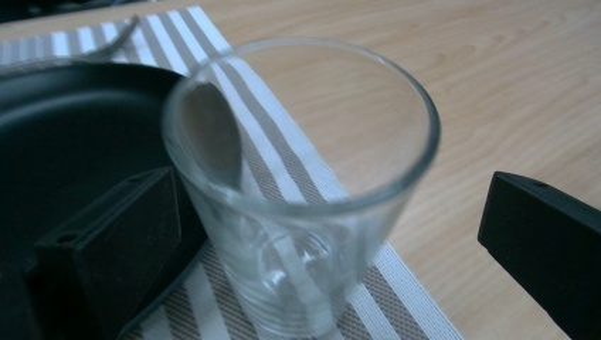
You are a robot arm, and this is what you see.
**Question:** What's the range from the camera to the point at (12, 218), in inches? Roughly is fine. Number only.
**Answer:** 7

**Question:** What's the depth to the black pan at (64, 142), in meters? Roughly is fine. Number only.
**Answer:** 0.20

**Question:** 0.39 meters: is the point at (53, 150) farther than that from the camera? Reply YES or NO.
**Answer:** NO

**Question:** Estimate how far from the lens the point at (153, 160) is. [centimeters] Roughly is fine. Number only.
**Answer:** 19

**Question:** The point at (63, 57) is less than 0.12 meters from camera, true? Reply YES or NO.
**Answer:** NO

